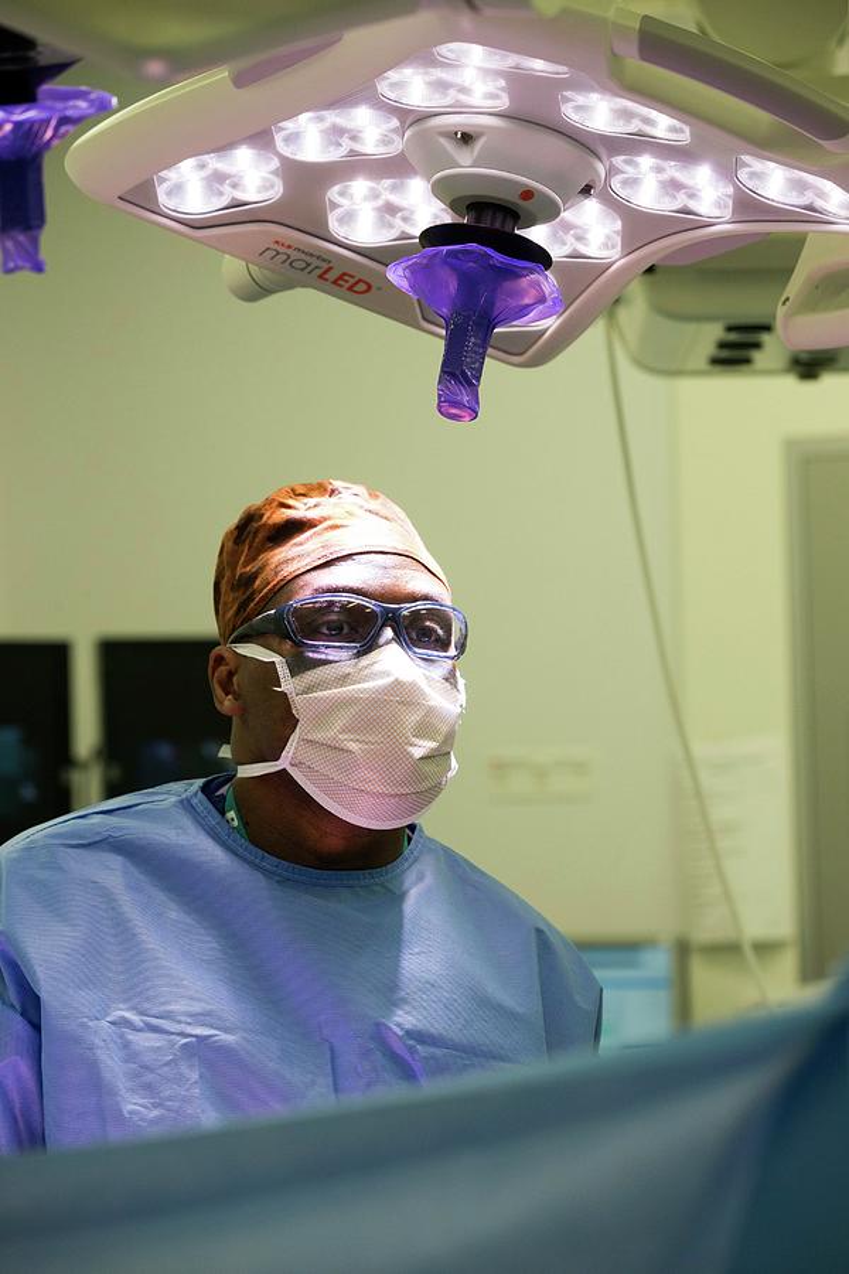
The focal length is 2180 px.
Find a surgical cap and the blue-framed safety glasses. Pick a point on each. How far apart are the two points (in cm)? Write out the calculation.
Surgical cap: at (306, 544), depth ≈ 164.4 cm
Blue-framed safety glasses: at (364, 624), depth ≈ 162.9 cm
Gap across the image ≈ 7.5 cm
Depth gap = 164.4 - 162.9 = 1.5 cm
Distance = sqrt(gap across the image^2 + depth gap^2) = sqrt(7.5^2 + 1.5^2) = 7.6 cm
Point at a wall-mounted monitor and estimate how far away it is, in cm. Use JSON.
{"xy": [157, 712], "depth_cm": 309.0}
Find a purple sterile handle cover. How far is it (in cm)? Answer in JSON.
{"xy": [473, 309], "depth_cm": 129.0}
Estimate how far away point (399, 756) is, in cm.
161.4
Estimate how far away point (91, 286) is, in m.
3.239
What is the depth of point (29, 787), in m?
3.047
